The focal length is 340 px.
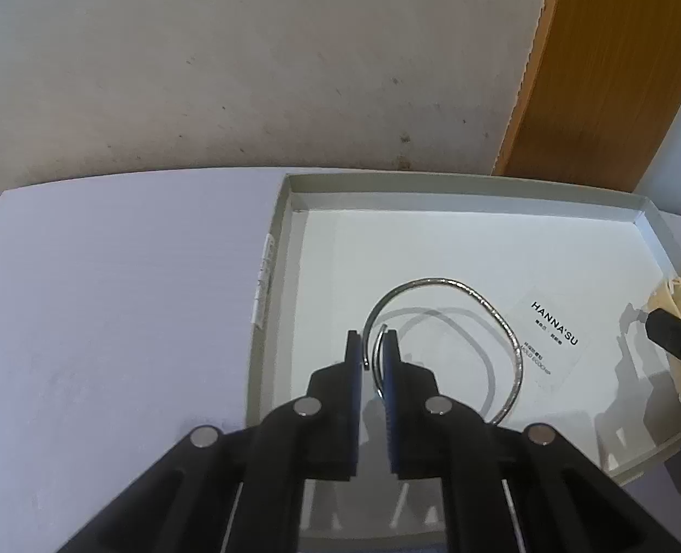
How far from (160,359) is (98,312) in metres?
0.063

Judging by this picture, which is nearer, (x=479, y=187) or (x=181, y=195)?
(x=479, y=187)

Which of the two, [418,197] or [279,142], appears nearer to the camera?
[418,197]

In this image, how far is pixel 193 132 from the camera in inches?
9.89

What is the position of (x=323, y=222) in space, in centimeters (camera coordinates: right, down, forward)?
(-1.1, -3.3, 20.7)

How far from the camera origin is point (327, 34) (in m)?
0.184

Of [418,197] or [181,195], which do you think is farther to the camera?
[181,195]

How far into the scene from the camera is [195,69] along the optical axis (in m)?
0.204

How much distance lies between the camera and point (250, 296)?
0.179 m

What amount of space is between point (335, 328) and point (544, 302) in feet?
0.399

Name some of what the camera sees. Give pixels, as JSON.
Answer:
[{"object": "silver bangle", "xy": [483, 302]}]

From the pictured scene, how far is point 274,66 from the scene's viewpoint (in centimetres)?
20.5

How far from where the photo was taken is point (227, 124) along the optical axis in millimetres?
246

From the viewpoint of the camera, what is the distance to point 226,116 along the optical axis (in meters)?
0.240

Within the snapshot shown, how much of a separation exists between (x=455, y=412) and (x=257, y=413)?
0.085 m

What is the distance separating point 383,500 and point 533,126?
0.862 ft

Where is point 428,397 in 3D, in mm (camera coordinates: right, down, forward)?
(22, 31, 79)

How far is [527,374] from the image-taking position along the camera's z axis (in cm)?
14.6
